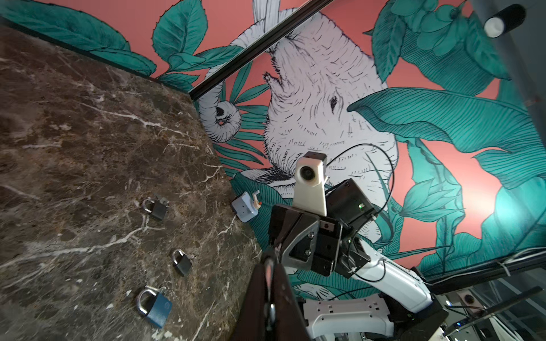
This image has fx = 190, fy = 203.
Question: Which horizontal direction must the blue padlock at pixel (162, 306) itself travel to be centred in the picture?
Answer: right

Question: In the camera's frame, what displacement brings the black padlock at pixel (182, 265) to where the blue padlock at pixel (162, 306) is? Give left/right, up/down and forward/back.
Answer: 0.4 centimetres left, 2.9 centimetres down and 7.1 centimetres back

